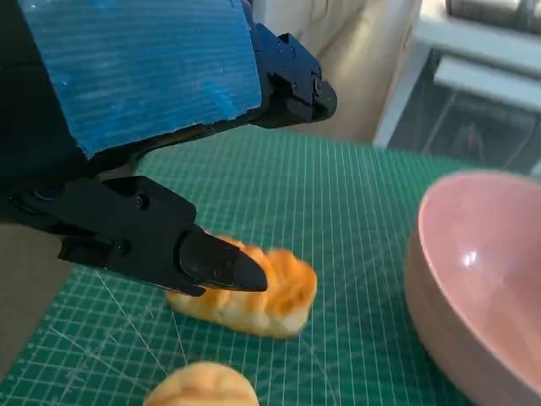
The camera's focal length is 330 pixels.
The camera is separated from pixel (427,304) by 19.0 centimetres.
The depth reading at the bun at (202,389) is 17.6 centimetres.
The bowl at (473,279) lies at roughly 29.8 centimetres from the camera.
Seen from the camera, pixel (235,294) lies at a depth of 22.5 centimetres.
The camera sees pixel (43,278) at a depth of 24.9 centimetres.
